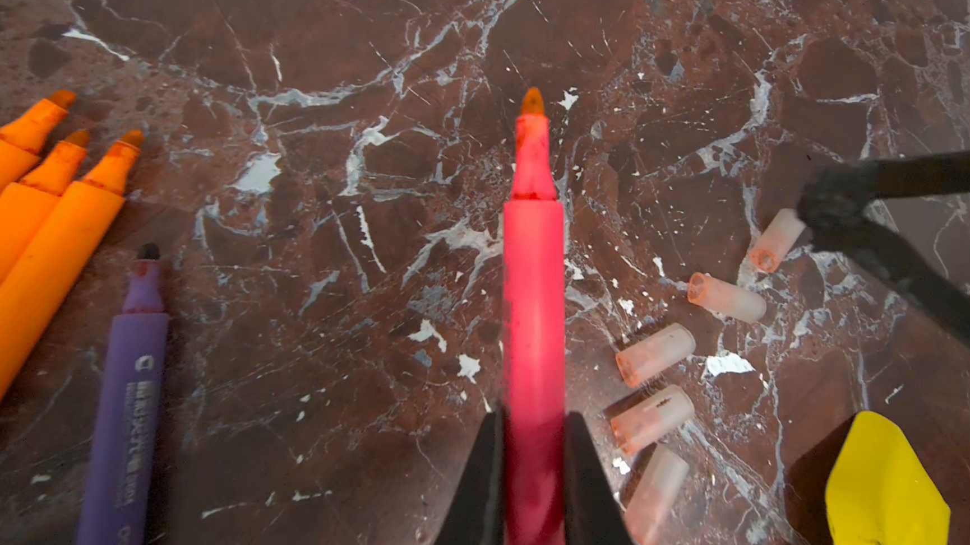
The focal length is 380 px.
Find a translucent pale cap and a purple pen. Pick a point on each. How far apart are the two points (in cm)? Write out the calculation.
Translucent pale cap: at (667, 346), depth ~ 17.8 cm
Purple pen: at (121, 452), depth ~ 12.9 cm
Offset in the image plane ~ 20.4 cm
Depth offset = 17.8 - 12.9 = 4.9 cm
Distance = sqrt(offset in the image plane**2 + depth offset**2) = sqrt(20.4**2 + 4.9**2) = 21.0 cm
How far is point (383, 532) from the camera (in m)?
0.148
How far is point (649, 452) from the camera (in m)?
0.176
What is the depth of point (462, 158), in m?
0.193
